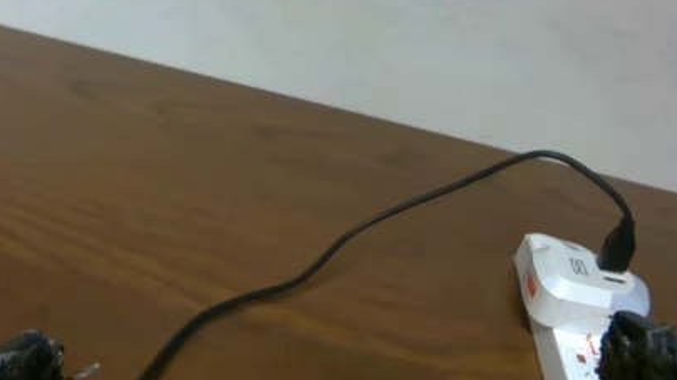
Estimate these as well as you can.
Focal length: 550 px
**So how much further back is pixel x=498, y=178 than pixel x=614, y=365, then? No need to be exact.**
46 cm

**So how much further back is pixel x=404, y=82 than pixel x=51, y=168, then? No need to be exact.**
19 cm

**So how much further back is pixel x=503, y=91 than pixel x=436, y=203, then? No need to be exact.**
11 cm

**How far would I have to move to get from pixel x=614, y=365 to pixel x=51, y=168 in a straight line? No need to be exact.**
42 cm

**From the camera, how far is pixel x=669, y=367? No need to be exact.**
8 cm

